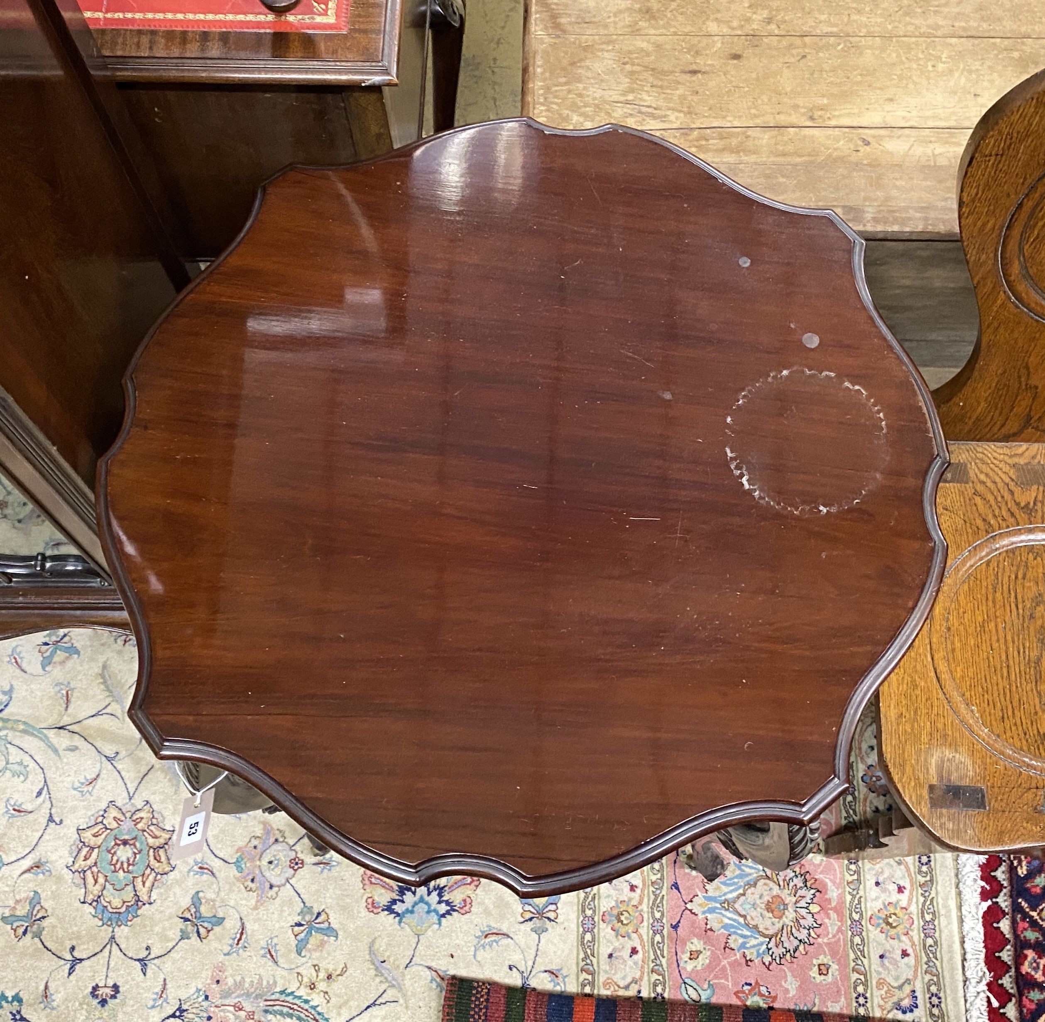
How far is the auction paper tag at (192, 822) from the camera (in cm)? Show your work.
Edges: (190, 795), (175, 862)
Actual size ≈ 8.2 cm
Apparent size = √((190 − 175)² + (862 − 795)²) = 69 px
Focal length ≈ 870 px
Distance = focal length × actual size / apparent size = 870 × 8.2 / 69 = 103.4 cm
